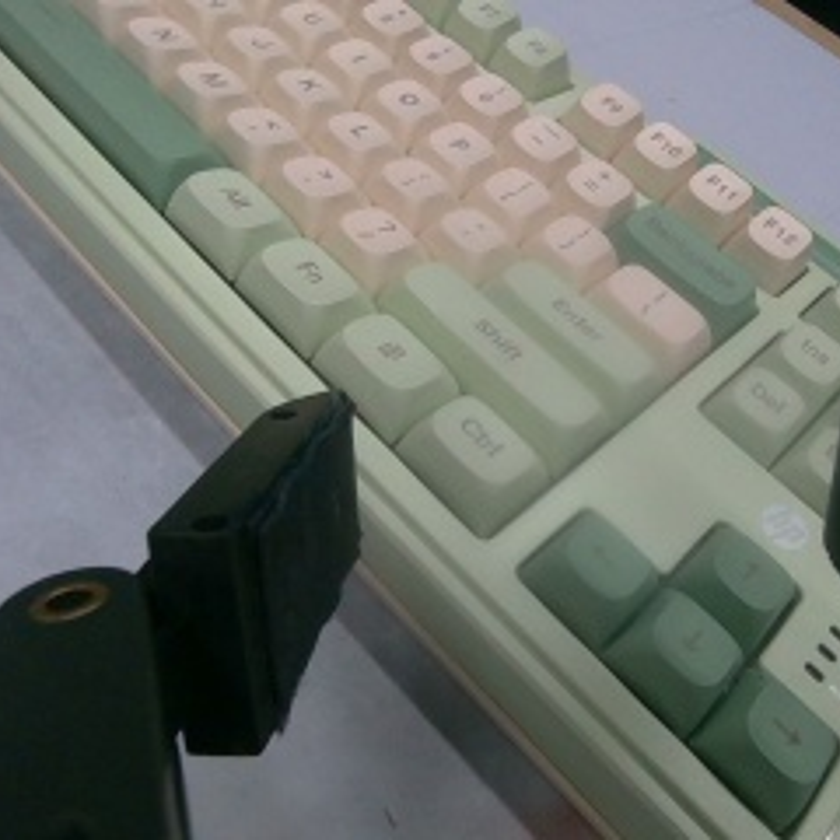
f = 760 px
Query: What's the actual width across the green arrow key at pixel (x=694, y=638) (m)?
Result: 0.017 meters
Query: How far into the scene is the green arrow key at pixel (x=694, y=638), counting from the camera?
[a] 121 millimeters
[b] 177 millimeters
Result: [a] 121 millimeters
